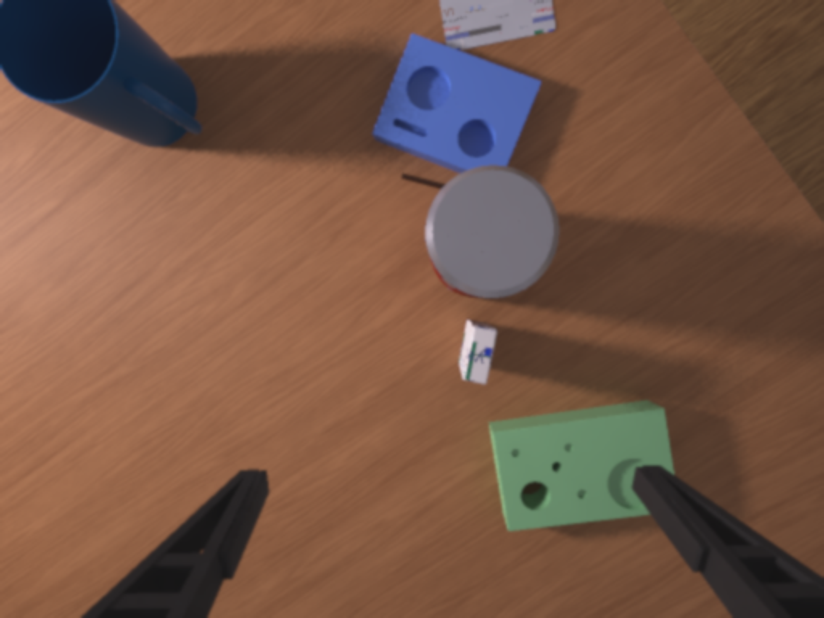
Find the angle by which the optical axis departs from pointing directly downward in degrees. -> 4 degrees
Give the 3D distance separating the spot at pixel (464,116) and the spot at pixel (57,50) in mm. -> 301mm
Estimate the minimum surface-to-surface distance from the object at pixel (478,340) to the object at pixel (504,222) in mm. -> 18mm
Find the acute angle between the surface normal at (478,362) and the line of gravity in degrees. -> 0 degrees
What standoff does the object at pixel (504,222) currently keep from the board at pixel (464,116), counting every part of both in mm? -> 17mm
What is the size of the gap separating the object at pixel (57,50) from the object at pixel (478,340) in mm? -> 246mm
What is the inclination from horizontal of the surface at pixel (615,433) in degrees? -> 0 degrees
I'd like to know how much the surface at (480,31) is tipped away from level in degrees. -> 0 degrees
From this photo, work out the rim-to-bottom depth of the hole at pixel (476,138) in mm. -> 13mm
